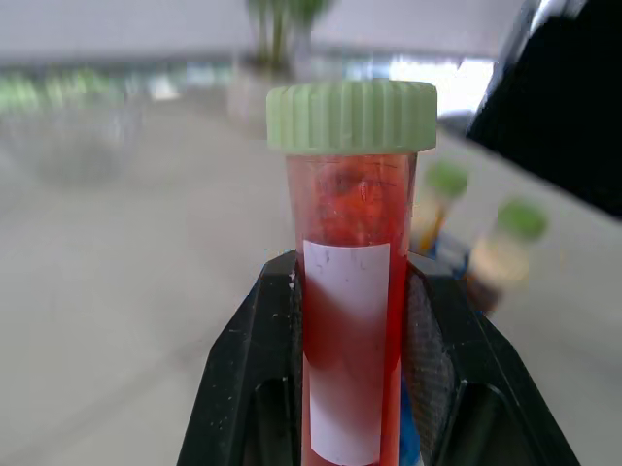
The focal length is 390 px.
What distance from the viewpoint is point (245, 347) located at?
0.06 metres

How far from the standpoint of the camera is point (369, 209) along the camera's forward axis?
77mm

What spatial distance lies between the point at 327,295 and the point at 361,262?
1.0 cm

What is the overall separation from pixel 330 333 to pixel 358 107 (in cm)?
4.7

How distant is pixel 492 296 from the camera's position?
232 millimetres

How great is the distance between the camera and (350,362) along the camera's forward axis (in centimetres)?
8.4

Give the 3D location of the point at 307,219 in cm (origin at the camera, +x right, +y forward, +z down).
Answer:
(-0.1, 8.0, -0.3)

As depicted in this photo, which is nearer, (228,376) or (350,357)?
(228,376)

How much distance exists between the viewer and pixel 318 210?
0.256 ft

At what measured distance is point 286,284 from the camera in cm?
7.9

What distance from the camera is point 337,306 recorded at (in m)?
0.08

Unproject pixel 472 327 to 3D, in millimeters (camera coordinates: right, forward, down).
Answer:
(28, 67, 16)

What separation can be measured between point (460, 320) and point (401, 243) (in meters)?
0.02

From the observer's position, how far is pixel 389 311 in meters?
0.08

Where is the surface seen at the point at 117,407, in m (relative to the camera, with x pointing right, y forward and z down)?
(-0.119, 0.232, 0.106)

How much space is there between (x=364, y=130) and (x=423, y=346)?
43mm

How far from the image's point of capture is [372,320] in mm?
82

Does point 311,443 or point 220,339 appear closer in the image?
point 220,339

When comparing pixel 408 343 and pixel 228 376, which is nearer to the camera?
pixel 228 376

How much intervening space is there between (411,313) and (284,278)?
0.094 feet
